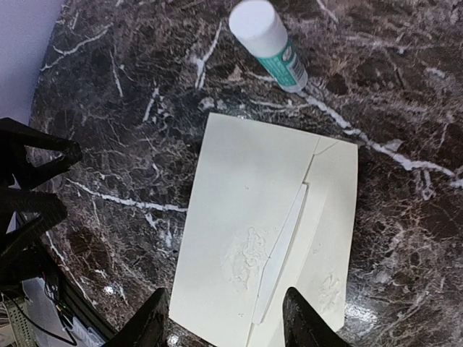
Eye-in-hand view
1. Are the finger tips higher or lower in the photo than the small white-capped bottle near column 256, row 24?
The finger tips are lower in the photo.
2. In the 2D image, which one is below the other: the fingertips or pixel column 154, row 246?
The fingertips appear below pixel column 154, row 246 in the 2D image.
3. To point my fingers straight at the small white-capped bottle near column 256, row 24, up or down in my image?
The gripper should go up.
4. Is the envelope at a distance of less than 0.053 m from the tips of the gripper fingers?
Nope
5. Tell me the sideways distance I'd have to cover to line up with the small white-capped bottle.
Something like 0.014 m to the right.
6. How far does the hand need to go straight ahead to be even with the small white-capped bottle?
0.056 m more.
